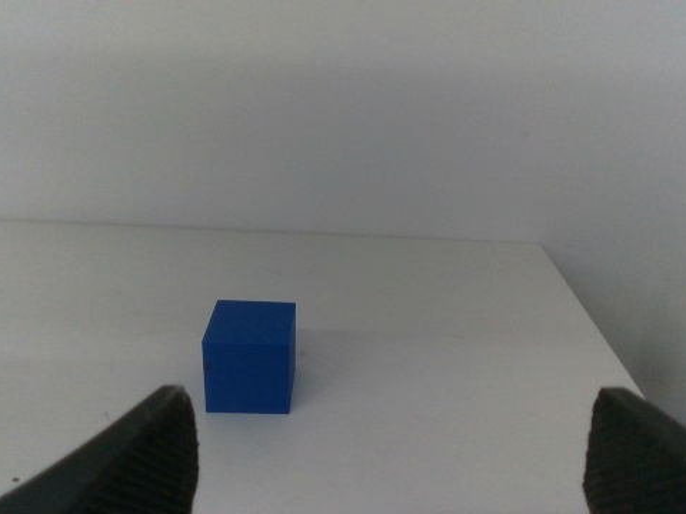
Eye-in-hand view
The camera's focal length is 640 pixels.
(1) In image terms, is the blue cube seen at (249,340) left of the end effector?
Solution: Yes
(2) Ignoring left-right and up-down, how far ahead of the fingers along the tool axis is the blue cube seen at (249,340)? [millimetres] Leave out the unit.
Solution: 233
